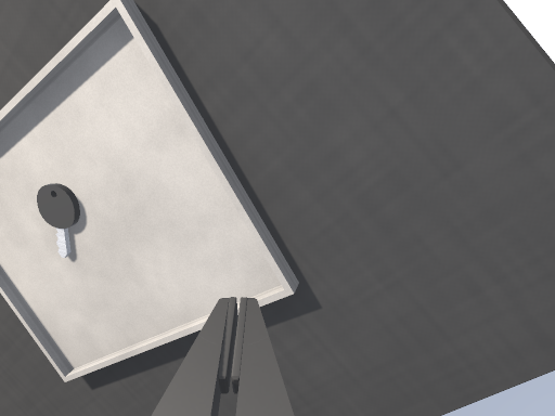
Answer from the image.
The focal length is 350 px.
Q1. Relative to the gripper, how far over to the left or right is the key @ (59, 212), in centimetres? Count left as positive.
A1. 11.0

Q2. What is the distance that the fingertips are from the tray @ (130, 204), in centimetres?
A2. 11.1

Q3. In gripper-forward terms, how far away is the key @ (59, 212) from the tips, in centimetres?
A3. 9.0

Q4. Looking at this frame, how far are the fingertips from the surface at (395, 408), in centimetres?
A4. 13.1

Q5. How far forward along the gripper's axis does the surface at (411, 14) sit relative to the gripper's fingertips, in centimetres?
A5. 8.2

